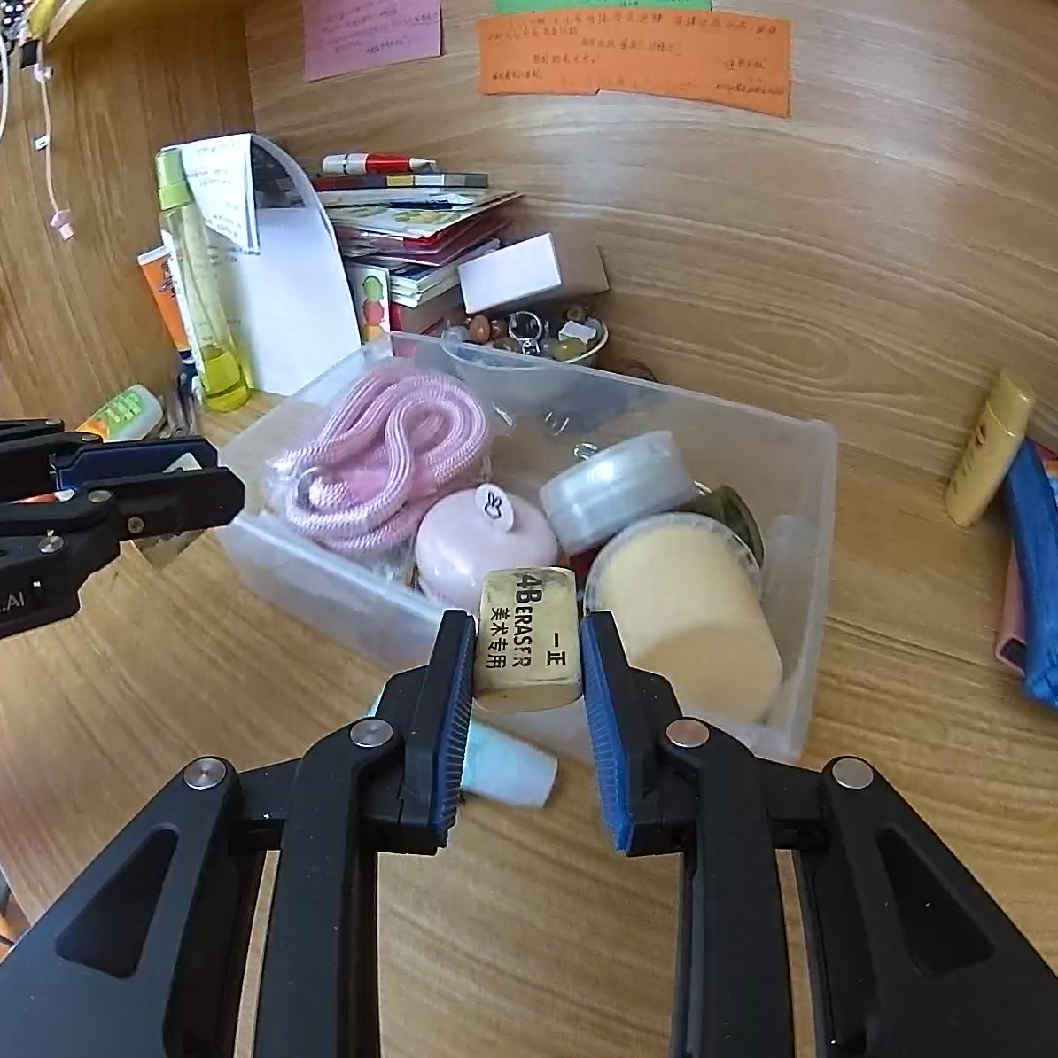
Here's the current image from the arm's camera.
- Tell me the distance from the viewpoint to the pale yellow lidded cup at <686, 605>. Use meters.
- The depth is 0.153 meters.
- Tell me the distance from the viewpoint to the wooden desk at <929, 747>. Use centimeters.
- 17.4 centimeters.
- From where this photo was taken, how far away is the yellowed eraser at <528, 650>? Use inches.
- Roughly 4.6 inches from the viewpoint.
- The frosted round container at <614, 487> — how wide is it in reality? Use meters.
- It's about 0.030 meters across.
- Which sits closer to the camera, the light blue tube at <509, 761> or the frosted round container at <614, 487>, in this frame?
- Pretty sure it's the light blue tube.
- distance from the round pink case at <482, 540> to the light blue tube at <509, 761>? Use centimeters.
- That's roughly 8.7 centimeters.
